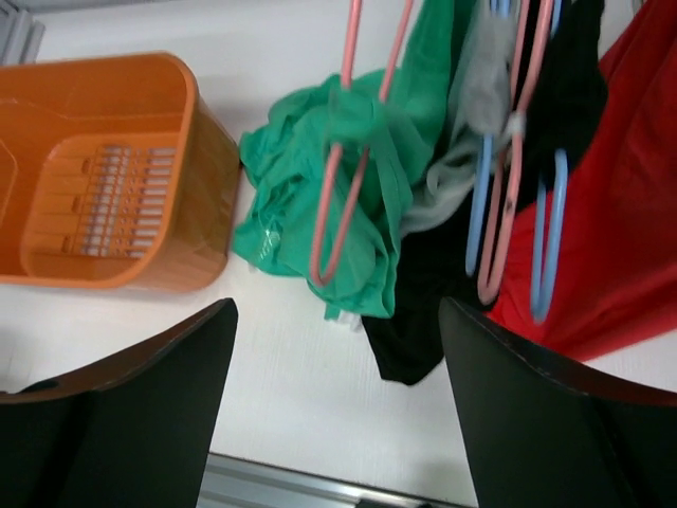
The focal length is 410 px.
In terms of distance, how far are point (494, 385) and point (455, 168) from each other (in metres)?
0.221

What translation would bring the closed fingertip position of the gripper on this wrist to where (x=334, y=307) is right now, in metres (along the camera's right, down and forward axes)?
(-0.004, 0.037, 0.320)

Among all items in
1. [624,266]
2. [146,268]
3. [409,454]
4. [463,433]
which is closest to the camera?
[463,433]

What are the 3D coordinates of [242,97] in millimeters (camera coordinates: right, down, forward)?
(-148, -247, 628)

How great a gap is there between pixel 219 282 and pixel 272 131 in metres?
0.221

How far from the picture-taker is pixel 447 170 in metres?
0.301

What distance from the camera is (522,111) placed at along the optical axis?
6.21 inches

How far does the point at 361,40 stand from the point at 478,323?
0.600 meters

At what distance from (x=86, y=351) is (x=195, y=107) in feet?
1.278

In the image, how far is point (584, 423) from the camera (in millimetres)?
61

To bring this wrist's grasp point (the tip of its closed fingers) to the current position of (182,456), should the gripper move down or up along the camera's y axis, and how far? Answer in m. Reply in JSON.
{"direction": "down", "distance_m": 0.031}

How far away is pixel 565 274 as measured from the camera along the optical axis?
17.05 inches

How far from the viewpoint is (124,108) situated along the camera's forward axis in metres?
0.577

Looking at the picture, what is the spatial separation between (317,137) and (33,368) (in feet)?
1.749

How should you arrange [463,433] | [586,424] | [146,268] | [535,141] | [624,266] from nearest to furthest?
1. [586,424]
2. [463,433]
3. [535,141]
4. [624,266]
5. [146,268]

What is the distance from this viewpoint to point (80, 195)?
631 millimetres

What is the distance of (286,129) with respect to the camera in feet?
1.856

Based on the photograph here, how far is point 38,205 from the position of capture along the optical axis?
2.103 feet

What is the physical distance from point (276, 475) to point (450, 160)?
16.04 inches

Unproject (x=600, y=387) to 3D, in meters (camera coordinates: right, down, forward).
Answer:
(0.046, 0.022, 0.071)

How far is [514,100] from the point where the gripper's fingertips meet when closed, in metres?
0.111

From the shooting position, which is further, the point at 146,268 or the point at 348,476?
the point at 348,476

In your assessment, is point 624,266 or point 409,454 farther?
point 409,454

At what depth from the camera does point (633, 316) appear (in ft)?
0.996

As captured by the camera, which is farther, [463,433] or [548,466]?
[463,433]

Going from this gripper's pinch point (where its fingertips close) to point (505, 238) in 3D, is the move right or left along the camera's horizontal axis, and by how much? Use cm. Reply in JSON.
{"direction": "right", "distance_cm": 6.6}

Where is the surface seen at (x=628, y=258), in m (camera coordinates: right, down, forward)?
(0.237, -0.001, 0.335)
